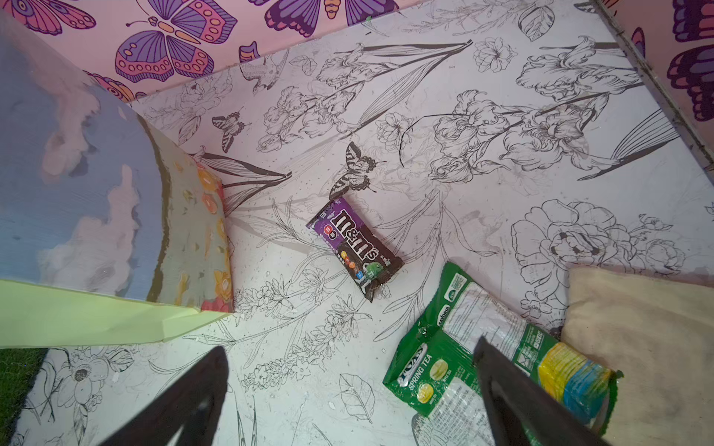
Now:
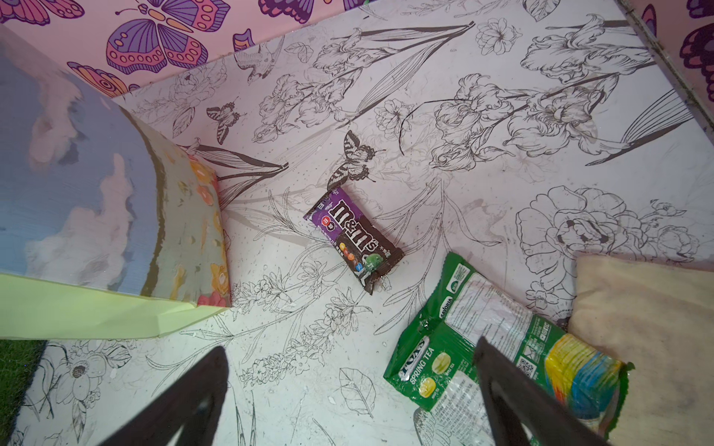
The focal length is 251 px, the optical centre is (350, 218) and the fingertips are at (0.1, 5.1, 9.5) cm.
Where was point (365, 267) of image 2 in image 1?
[365, 275]
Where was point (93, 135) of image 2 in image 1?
[103, 148]
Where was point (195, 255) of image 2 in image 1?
[198, 262]
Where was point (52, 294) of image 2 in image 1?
[63, 300]
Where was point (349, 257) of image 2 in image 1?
[350, 265]
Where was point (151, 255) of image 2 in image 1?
[156, 262]
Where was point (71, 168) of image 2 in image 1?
[81, 180]
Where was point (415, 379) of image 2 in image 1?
[413, 385]
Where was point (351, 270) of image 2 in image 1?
[352, 277]
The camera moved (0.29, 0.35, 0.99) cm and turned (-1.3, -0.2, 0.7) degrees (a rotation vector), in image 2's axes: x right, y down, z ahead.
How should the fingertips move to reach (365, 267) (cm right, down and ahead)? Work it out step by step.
In image 1: (365, 275)
Lens distortion: small
Corrected for the turn = (365, 275) rotated by (1.3, 0.2, -0.7) degrees = (366, 269)
Disparity in y = 269 - 267 = 2 px, too small to triangulate
Estimated depth: about 28.0 cm
Right of the camera: about 1.6 cm
Down from the camera: about 5.1 cm
Offset = (right, down, depth) - fingertips = (1.6, 5.1, 28.0) - (0.1, 5.1, 9.5) = (1.5, 0.0, 18.5) cm
Between the fingers? no
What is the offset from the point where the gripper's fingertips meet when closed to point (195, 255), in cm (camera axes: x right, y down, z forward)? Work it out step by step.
In image 1: (198, 262)
Lens distortion: small
Corrected for the turn = (198, 262) rotated by (1.3, 0.2, -0.7) degrees = (200, 258)
Disparity in x = 200 - 195 = 5 px, too small to triangulate
Estimated depth: about 27.9 cm
Right of the camera: about -17.3 cm
Down from the camera: about 3.9 cm
Offset = (right, down, depth) - fingertips = (-17.3, 3.9, 27.9) - (0.1, 5.1, 9.5) = (-17.4, -1.2, 18.4) cm
Between the fingers? no
